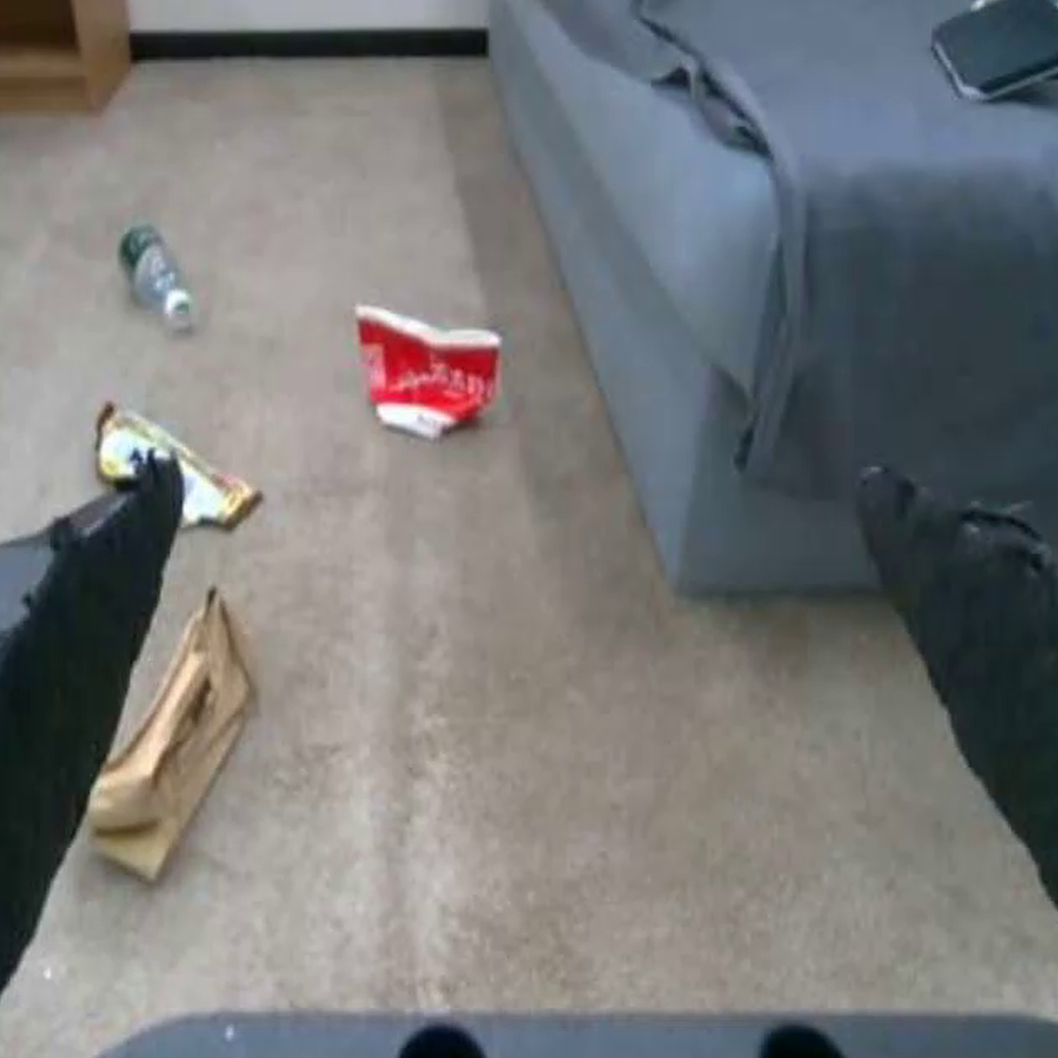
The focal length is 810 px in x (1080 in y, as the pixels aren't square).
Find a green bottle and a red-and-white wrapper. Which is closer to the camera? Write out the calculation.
Green bottle: at (154, 272), depth ≈ 102.5 cm
Red-and-white wrapper: at (426, 372), depth ≈ 87.2 cm
Depths: 87.2 < 102.5
Closer to the camera: red-and-white wrapper
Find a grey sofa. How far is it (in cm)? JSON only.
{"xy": [952, 269], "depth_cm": 51.9}
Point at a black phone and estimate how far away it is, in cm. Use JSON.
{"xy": [1010, 44], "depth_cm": 63.7}
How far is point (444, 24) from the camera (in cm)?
189.6
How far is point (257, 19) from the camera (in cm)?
184.5
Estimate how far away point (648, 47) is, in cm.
72.2
